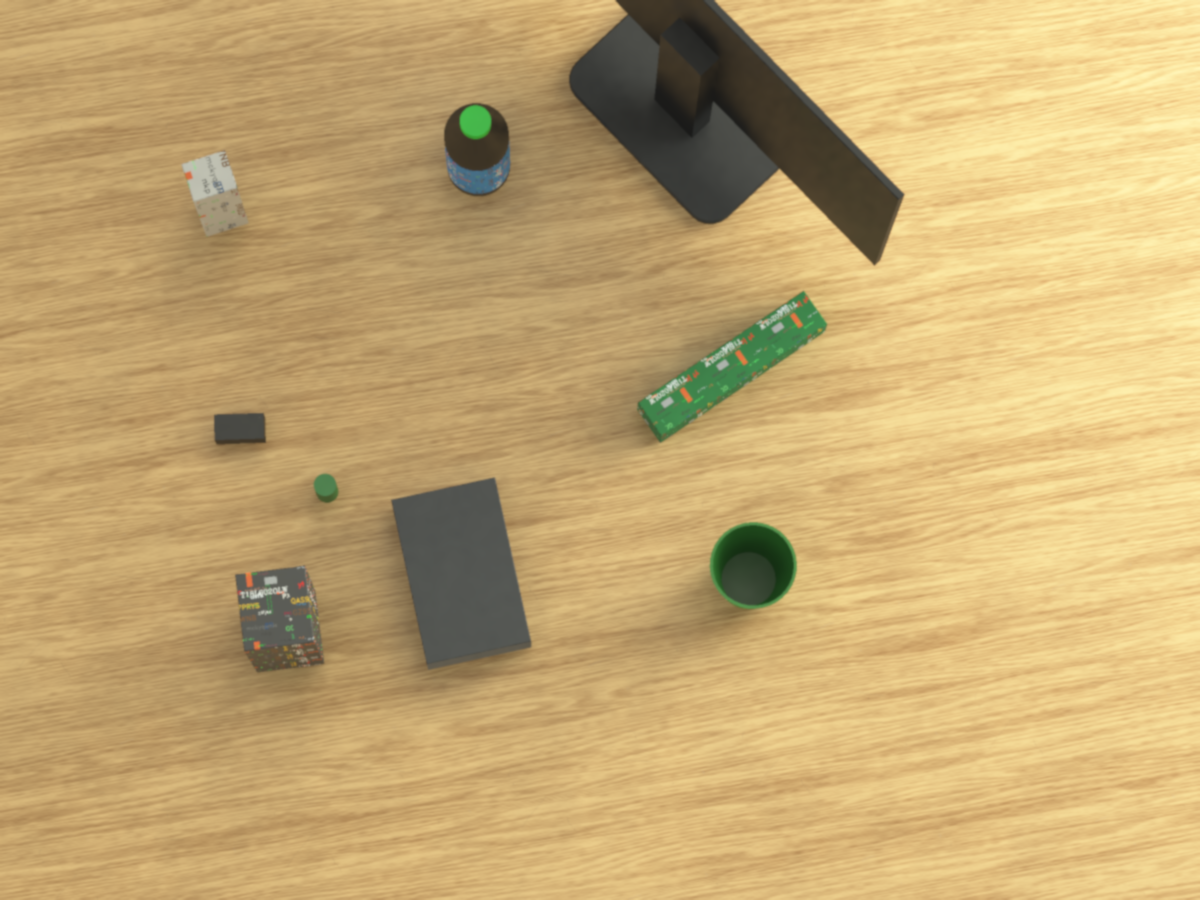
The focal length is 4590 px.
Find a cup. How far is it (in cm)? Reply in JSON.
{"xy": [753, 565], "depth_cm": 455.7}
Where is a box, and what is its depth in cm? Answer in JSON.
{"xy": [461, 573], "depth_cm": 450.2}
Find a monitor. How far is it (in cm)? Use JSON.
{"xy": [725, 120], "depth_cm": 462.0}
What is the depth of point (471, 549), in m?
4.506
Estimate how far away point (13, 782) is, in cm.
452.1
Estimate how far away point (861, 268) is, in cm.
460.8
